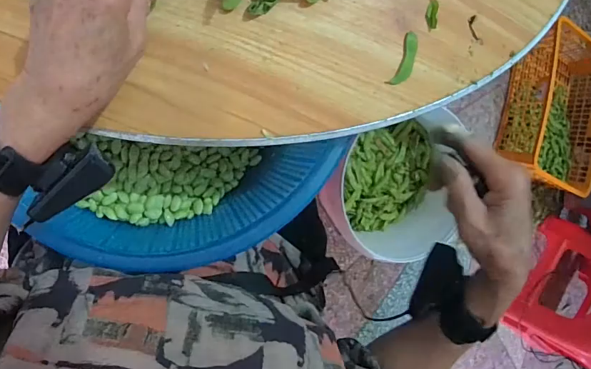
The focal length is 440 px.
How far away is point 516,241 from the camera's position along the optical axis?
0.310 meters

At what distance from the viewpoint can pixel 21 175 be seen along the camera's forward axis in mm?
244

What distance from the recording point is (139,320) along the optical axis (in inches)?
11.43

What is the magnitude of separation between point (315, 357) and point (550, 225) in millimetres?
1377

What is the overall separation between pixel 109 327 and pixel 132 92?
6.94 inches

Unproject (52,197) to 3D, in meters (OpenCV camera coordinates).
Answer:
(-0.168, 0.013, 0.274)

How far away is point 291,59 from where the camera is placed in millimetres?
334

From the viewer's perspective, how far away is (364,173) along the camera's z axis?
3.070ft

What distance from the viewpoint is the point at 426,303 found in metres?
0.402

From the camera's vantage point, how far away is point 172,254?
36.9 centimetres

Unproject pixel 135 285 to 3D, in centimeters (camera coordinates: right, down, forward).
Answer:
(-12.1, 8.2, 32.1)

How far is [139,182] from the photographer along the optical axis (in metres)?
0.433

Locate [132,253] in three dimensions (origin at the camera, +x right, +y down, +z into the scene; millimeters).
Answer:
(-142, 64, 370)

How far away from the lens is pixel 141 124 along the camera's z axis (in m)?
0.315

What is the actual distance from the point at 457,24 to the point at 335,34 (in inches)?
4.90
